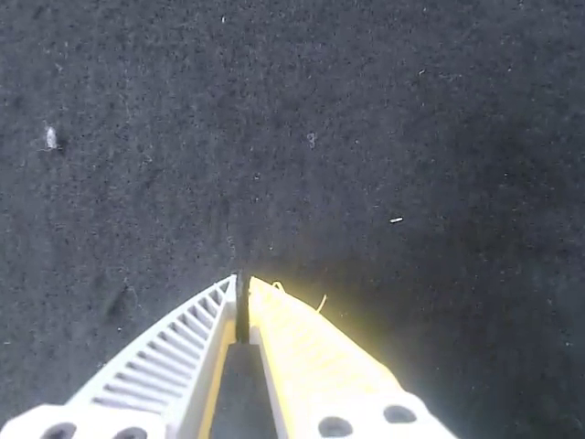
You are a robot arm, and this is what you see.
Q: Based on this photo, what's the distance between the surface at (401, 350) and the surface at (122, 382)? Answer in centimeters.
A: 11.0
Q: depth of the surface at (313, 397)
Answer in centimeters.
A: 8.2
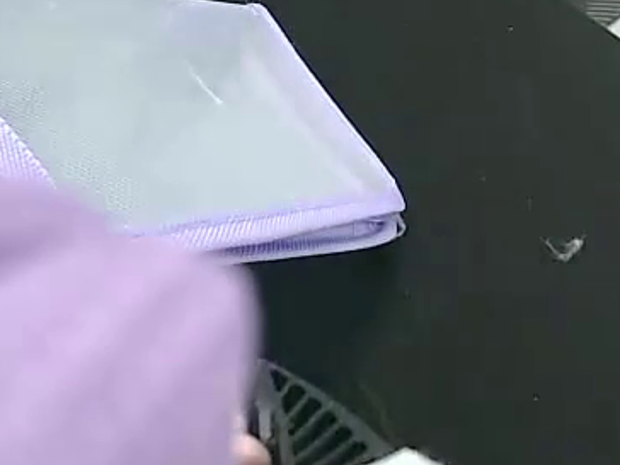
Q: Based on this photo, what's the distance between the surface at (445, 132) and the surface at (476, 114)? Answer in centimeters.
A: 2.4
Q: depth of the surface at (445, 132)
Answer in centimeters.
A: 39.1
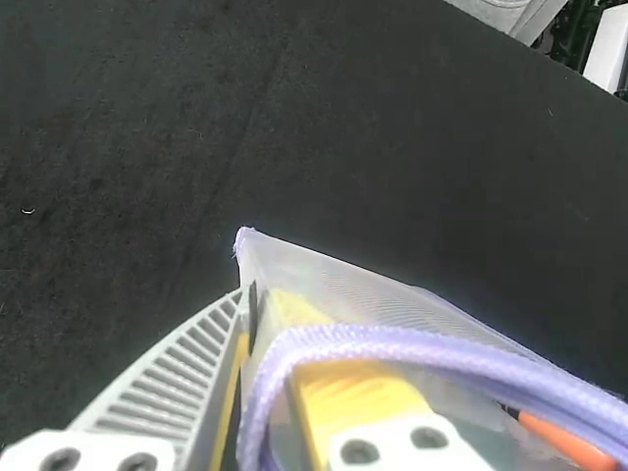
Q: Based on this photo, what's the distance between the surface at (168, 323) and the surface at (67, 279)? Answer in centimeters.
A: 5.7
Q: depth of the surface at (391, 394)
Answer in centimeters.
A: 8.5
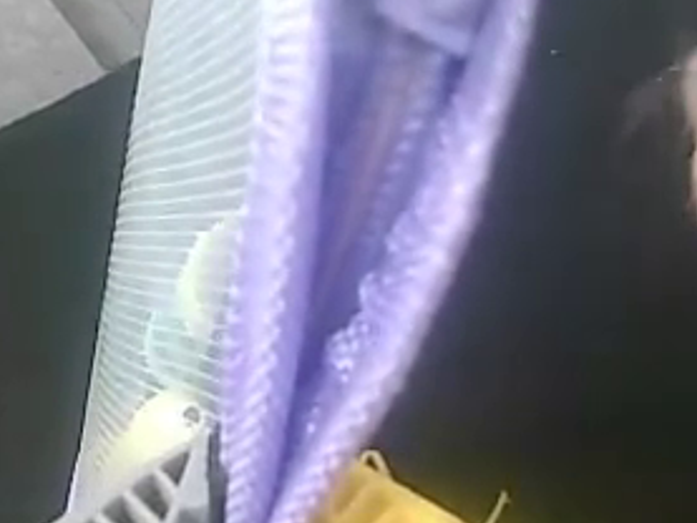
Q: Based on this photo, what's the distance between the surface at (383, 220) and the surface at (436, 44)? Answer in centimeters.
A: 1.8
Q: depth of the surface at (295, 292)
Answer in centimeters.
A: 11.1
